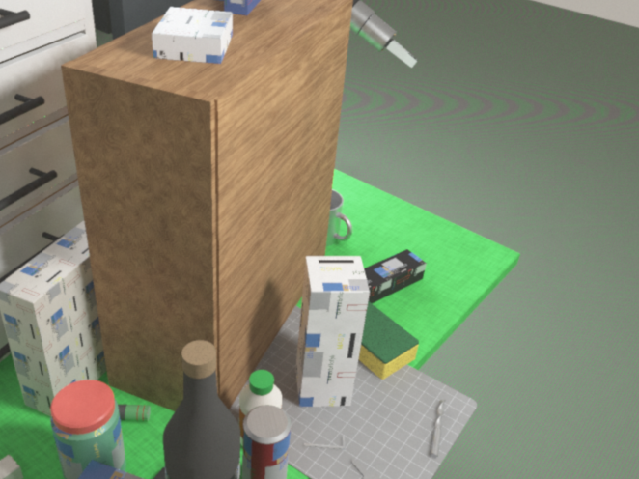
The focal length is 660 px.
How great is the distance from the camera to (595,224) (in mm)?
2505

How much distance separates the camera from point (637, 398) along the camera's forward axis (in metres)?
1.814

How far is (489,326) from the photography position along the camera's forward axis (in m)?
1.995

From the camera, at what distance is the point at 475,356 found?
1888 millimetres

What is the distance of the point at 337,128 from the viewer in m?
1.032

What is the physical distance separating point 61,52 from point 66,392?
0.429 metres

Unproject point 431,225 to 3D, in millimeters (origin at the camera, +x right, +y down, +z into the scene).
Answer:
(223, -28, 1319)

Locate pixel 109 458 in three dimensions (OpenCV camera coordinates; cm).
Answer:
(-24.3, 25.3, 76.2)

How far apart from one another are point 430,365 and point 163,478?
1.154 m

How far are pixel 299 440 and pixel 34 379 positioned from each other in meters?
0.351

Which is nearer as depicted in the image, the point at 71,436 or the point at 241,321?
the point at 71,436

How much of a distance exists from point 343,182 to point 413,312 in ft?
1.370

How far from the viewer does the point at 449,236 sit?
1.294 meters

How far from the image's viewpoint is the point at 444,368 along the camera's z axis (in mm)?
1842

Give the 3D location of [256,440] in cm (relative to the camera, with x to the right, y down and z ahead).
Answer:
(-6.8, 21.8, 71.8)

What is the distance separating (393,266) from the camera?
3.740 ft

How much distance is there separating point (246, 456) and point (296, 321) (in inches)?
13.29

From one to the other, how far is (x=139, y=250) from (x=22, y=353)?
21.7 centimetres

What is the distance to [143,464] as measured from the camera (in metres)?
0.830
